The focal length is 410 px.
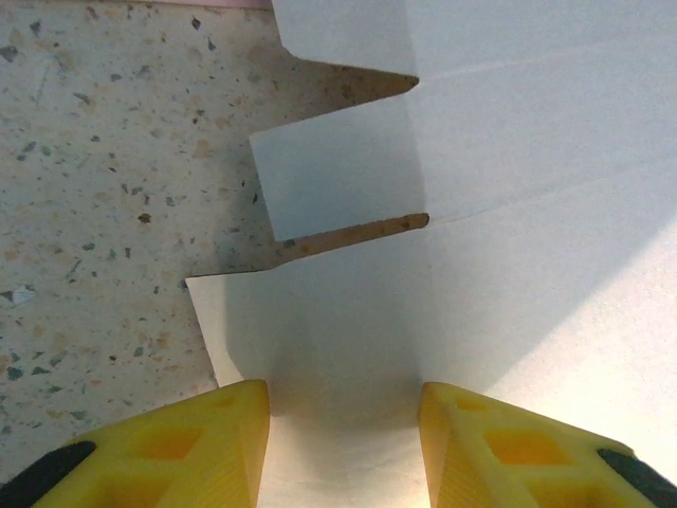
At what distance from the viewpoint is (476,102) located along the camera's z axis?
10.4 cm

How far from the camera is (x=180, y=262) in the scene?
0.316 ft

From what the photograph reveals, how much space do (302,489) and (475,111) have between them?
4.43 inches

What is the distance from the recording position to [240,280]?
0.324 feet

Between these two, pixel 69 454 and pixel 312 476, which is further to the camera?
pixel 312 476

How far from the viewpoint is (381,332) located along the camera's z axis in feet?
0.345

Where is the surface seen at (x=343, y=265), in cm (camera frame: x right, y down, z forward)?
(0.1, 0.3, 10.3)

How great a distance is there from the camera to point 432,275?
107 mm

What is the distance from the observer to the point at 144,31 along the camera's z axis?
88 mm

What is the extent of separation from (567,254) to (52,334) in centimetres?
12.8

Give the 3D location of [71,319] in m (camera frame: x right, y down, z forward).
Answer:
(-0.057, 0.014, 0.086)

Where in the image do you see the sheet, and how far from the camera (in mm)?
(349, 339), 104 mm

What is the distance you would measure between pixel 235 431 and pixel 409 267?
57 millimetres

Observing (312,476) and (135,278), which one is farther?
(312,476)

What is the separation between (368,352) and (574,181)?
2.84 inches

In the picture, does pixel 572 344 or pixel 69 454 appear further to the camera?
pixel 572 344

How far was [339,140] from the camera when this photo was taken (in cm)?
10.2

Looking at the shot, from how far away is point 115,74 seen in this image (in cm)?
8.6
